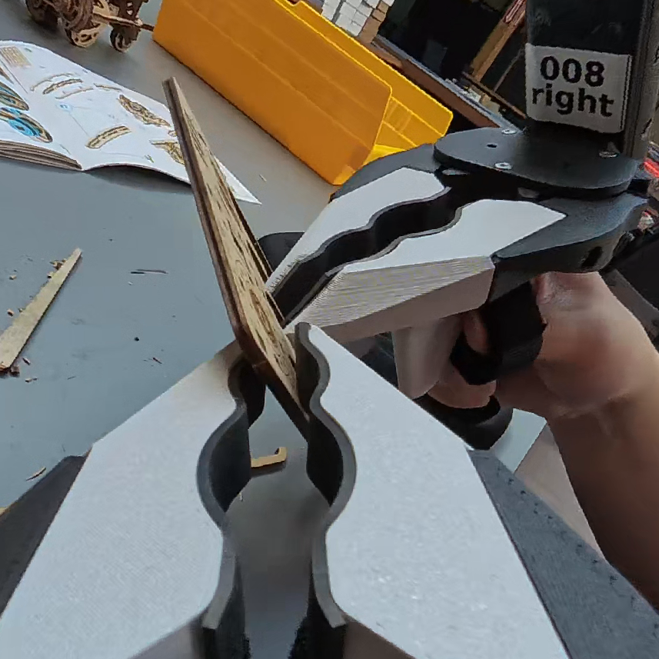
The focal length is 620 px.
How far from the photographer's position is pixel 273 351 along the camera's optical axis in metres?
0.123

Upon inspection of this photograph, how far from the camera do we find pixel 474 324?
0.702ft

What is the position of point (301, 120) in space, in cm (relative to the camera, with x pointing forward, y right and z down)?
(62.3, -3.4, -19.8)

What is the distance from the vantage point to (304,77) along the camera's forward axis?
610mm

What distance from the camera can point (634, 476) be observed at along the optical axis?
0.299m

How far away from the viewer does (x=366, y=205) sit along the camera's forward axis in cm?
21.1

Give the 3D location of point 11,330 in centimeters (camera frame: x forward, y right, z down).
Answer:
(21.0, -11.3, 0.1)

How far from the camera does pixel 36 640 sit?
6.3cm

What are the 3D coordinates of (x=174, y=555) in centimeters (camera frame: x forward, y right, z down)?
(7.5, -2.0, 2.9)

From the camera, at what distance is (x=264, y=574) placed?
0.632 ft

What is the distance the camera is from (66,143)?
351mm

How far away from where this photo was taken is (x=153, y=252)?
1.048 feet
